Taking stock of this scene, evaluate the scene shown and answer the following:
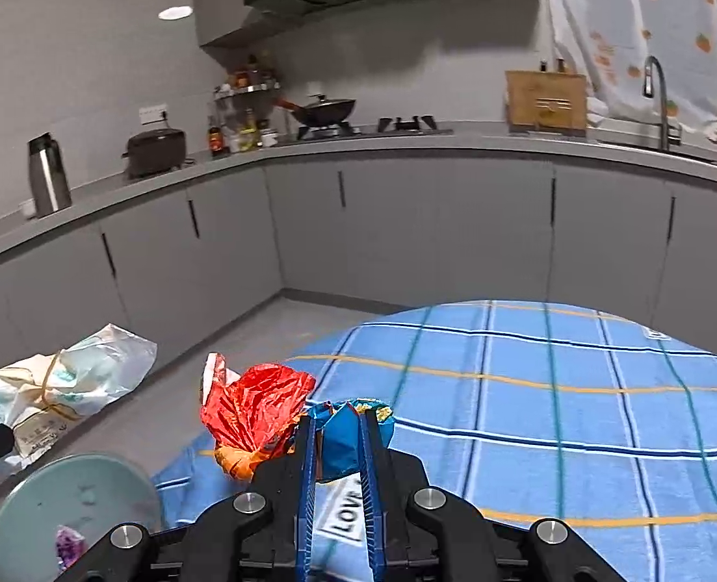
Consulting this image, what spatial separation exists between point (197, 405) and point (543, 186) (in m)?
1.421

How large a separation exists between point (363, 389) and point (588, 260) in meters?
1.173

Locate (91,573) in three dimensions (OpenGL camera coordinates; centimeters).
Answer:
(-4.5, -4.8, -4.4)

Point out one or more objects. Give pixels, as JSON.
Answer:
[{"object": "twisted snack wrapper", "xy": [259, 406]}]

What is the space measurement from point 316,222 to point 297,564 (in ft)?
5.670

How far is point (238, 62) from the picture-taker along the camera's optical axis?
7.054 feet

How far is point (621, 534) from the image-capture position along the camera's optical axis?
0.200m

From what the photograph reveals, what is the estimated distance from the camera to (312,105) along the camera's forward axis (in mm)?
1696

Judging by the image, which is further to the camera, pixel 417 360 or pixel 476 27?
pixel 476 27

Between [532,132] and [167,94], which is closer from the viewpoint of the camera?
[532,132]

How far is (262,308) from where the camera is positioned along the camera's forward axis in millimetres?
1947

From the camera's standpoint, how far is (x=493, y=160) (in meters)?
1.265

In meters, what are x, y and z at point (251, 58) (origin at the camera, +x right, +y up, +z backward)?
(-0.597, 1.386, -2.025)

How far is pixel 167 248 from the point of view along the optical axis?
1372 mm

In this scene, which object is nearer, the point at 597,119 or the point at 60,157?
the point at 60,157

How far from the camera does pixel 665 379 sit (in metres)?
0.329

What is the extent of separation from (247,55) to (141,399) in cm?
208.1

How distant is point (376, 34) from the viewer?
69.84 inches
